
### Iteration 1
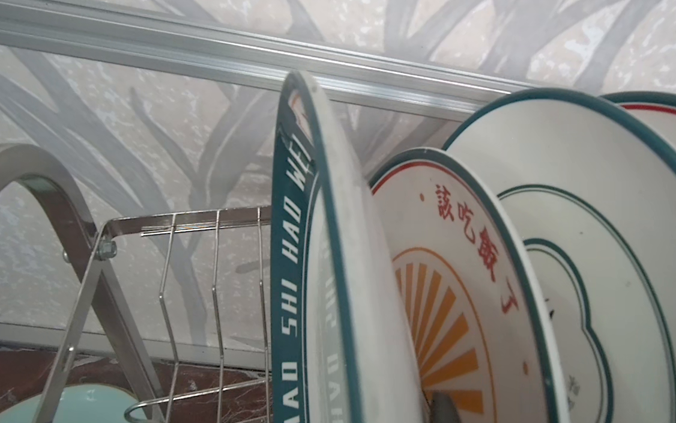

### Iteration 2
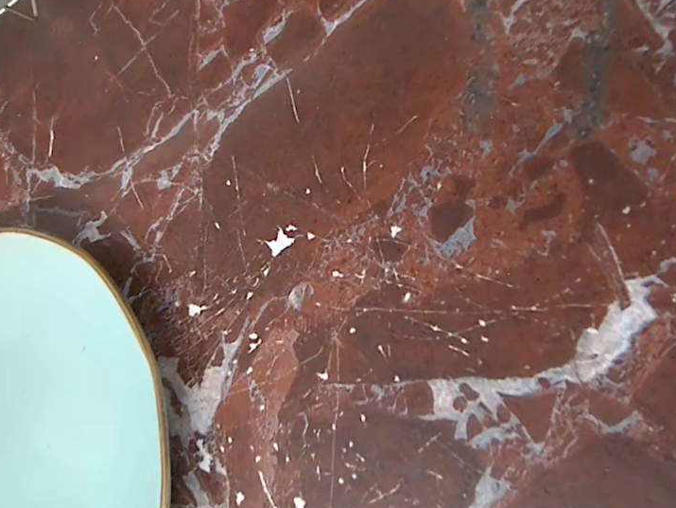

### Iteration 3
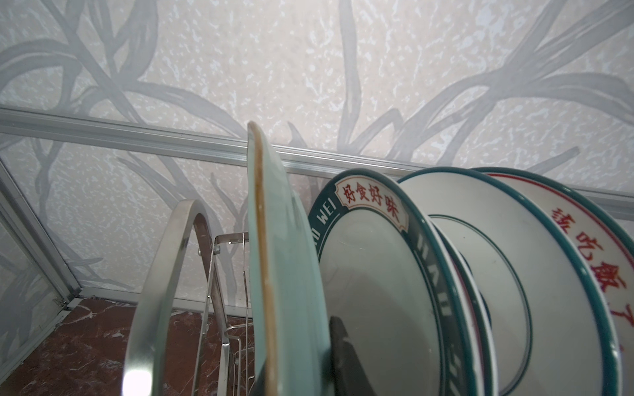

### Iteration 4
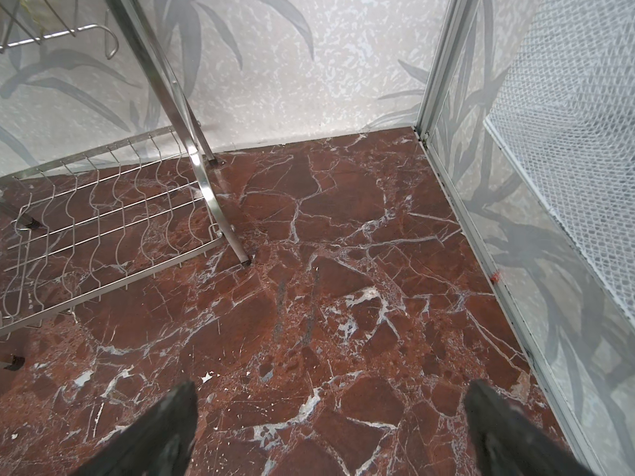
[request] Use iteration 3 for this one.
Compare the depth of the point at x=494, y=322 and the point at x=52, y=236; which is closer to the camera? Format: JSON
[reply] {"answer": "point at x=494, y=322"}
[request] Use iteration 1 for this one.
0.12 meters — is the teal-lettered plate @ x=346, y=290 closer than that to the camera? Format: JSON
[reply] {"answer": true}
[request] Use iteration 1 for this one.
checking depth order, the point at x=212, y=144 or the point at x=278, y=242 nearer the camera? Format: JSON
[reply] {"answer": "point at x=278, y=242"}
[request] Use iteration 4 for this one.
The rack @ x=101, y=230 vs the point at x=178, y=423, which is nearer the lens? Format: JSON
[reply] {"answer": "point at x=178, y=423"}
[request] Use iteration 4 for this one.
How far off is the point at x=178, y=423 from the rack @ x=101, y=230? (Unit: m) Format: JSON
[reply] {"answer_m": 0.509}
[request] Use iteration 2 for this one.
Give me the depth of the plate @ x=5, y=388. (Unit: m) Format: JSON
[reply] {"answer_m": 0.327}
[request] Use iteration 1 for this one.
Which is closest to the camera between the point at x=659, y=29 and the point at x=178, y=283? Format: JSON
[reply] {"answer": "point at x=659, y=29"}
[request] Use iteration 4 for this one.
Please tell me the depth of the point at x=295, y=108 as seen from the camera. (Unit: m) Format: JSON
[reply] {"answer_m": 0.546}
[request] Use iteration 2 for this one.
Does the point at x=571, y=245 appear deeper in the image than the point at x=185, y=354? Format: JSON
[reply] {"answer": false}
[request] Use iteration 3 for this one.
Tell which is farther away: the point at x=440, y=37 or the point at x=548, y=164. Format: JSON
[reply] {"answer": "point at x=548, y=164"}
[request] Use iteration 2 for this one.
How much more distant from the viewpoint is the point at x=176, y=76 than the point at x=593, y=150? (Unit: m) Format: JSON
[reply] {"answer_m": 0.075}
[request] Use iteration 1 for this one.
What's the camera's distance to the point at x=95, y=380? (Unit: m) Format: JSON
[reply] {"answer_m": 0.541}
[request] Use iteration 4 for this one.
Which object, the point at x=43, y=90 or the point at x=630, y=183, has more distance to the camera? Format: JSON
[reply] {"answer": "point at x=43, y=90"}
